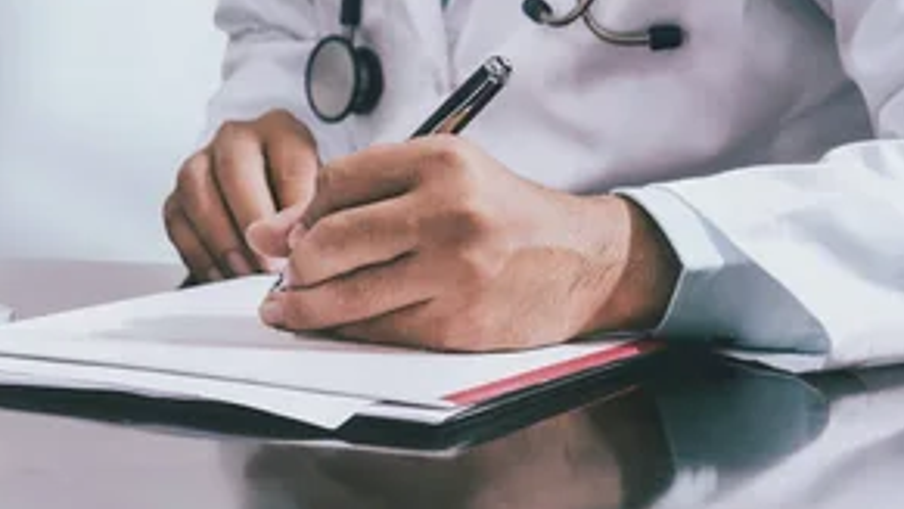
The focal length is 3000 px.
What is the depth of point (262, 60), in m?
1.767
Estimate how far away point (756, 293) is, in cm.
121.4
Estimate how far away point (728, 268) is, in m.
1.207
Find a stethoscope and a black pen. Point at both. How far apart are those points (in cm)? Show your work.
Stethoscope: at (365, 66), depth ≈ 160.5 cm
Black pen: at (458, 110), depth ≈ 125.6 cm
Offset in the image plane ≈ 5.6 cm
Depth offset = 160.5 - 125.6 = 34.9 cm
Distance = √(offset in the image plane² + depth offset²) = √(5.6² + 34.9²) = 35.3 cm
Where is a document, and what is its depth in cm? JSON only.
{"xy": [250, 358], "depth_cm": 110.9}
